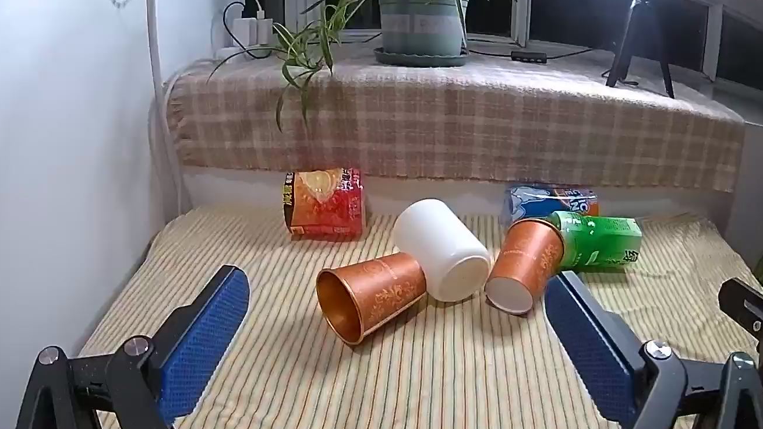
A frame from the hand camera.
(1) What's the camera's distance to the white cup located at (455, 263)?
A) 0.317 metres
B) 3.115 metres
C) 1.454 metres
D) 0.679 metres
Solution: A)
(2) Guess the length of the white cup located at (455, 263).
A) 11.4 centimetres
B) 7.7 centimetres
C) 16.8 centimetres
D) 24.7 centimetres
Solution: A)
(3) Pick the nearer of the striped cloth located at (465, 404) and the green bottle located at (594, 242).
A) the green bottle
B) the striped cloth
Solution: B)
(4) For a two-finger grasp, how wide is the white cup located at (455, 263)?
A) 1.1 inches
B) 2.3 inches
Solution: B)
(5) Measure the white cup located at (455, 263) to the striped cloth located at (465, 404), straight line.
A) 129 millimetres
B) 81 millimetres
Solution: A)
